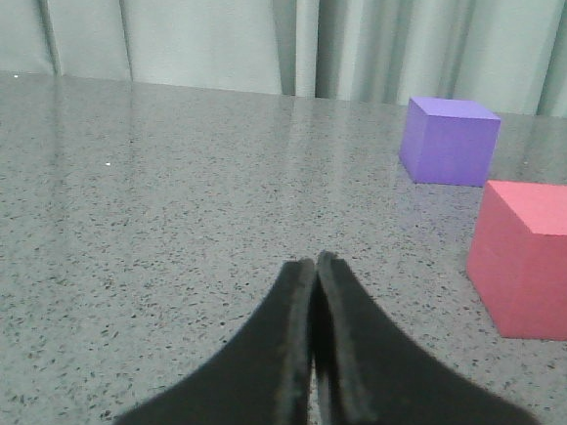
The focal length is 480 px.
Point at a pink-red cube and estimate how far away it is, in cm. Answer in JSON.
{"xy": [545, 263], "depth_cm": 21.9}
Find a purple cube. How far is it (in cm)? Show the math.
Position in the image: (451, 134)
Edge pixels: (403, 138), (493, 145)
Apparent span = √((493 − 403)² + (145 − 138)²) = 90 px
True span ≈ 7.9 cm
Distance from the camera = focal length × true span / apparent span = 480 × 7.9 / 90 = 42.1 cm
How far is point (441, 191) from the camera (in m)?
0.39
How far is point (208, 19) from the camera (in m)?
0.60
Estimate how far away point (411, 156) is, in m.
0.42
